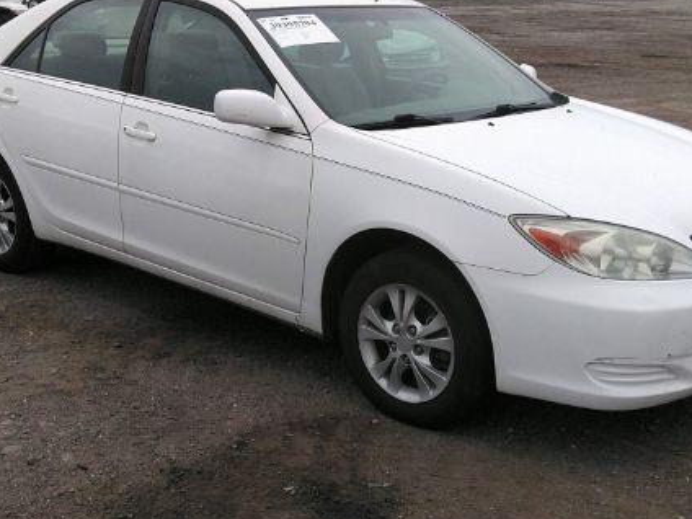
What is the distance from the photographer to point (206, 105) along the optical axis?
4.52 metres

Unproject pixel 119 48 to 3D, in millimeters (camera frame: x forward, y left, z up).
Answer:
(4972, 1088, 1018)

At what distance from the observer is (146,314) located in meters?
5.29

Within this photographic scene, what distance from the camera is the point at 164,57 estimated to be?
188 inches

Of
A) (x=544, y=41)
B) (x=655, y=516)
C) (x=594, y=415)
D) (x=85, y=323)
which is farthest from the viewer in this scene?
(x=544, y=41)

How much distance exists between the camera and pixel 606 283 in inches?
138

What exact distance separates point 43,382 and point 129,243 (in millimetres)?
809

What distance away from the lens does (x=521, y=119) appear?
14.7ft

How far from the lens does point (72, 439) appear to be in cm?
395

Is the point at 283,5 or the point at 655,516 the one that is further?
the point at 283,5

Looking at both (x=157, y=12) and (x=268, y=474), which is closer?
(x=268, y=474)

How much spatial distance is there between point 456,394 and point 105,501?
1.30m

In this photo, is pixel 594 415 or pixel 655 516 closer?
pixel 655 516

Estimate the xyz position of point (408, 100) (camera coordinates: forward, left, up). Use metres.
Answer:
(4.44, -0.27, 0.68)

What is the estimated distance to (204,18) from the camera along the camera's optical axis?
4.70m

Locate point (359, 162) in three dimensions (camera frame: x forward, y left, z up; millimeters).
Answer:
(3935, -53, 370)

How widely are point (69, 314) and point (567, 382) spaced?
108 inches

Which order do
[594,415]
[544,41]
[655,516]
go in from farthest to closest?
[544,41] > [594,415] > [655,516]

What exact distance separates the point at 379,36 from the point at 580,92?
10.0 metres

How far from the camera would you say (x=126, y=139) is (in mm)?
4799

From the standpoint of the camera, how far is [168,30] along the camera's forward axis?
482 cm

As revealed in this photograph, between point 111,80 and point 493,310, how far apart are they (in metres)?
2.35

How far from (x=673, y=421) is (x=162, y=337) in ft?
7.75
